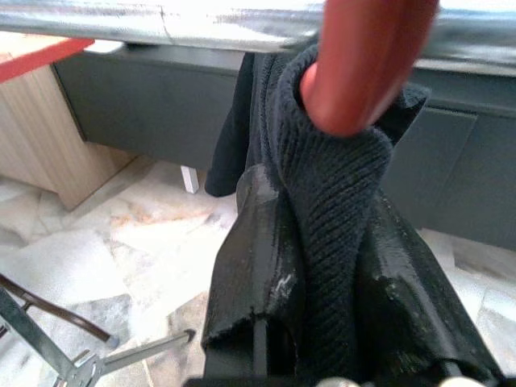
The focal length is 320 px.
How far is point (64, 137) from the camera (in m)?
1.07
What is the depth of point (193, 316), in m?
0.88
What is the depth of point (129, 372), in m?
0.78
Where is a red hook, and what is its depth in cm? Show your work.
Location: (363, 65)
Edge pixels: (318, 46), (408, 74)
Span in the image = sqrt((408 - 318)**2 + (74 - 46)**2) = 94 px
Actual span ~ 2.0 cm
Depth = focal length * actual span / span in the image = 320 * 2.0 / 94 = 6.8 cm
